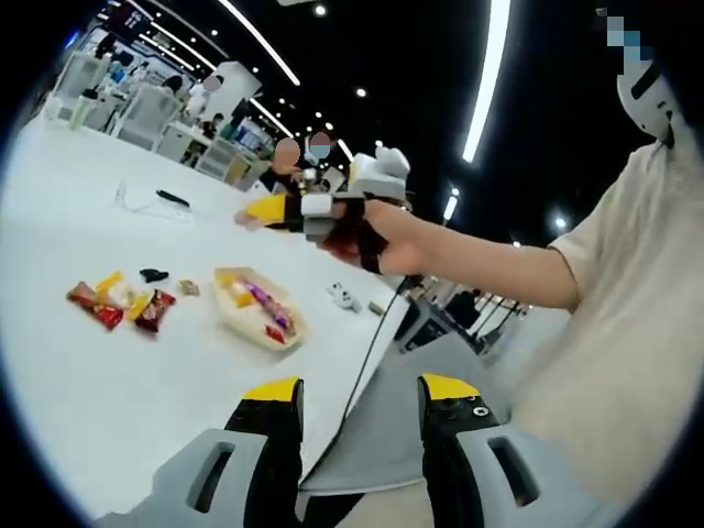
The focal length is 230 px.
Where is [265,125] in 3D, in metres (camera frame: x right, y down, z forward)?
(-2.055, -3.247, 4.287)

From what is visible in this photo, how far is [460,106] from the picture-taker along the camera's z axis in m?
2.173

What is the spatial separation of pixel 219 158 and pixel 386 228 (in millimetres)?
3189

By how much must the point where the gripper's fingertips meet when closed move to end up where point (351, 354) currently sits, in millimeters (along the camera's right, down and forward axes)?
(-9, 155, 412)

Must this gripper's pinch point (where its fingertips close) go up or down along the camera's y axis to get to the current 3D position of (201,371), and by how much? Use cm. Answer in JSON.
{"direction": "down", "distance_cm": 7.3}

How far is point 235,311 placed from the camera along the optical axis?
0.363 metres

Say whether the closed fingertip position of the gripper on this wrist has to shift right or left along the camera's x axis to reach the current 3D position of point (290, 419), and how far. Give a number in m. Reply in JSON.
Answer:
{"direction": "left", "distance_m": 0.021}

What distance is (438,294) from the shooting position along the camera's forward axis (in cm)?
528.3

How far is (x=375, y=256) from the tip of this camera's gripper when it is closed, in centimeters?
17.8

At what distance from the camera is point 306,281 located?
2.492ft

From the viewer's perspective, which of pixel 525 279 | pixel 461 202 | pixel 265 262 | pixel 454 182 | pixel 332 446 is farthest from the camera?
pixel 461 202

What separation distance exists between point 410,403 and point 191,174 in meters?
1.189

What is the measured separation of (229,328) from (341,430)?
237mm

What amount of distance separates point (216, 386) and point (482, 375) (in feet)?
1.405

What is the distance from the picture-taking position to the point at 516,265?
231mm

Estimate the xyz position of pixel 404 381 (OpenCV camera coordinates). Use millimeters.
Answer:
(109, 256, 485)

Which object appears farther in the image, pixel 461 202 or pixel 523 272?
pixel 461 202

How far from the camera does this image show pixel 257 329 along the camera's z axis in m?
0.369

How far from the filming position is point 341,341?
1.853 feet

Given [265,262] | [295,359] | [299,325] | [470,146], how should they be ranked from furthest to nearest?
[470,146] → [265,262] → [299,325] → [295,359]

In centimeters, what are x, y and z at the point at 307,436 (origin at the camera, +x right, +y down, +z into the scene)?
(-6.4, 21.8, 24.4)

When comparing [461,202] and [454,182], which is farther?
[461,202]

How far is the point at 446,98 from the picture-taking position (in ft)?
7.223

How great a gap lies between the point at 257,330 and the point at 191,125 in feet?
13.162

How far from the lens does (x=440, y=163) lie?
3652mm

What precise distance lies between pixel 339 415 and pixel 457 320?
3738mm
